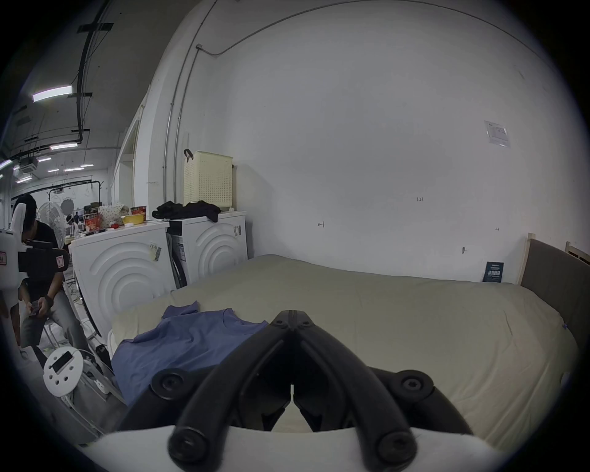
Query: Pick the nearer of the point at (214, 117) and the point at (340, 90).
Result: The point at (340, 90)
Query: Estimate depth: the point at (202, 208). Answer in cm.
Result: 104.5 cm
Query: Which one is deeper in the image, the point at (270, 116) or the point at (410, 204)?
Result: The point at (270, 116)
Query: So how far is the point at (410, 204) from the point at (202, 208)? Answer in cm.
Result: 131.3 cm
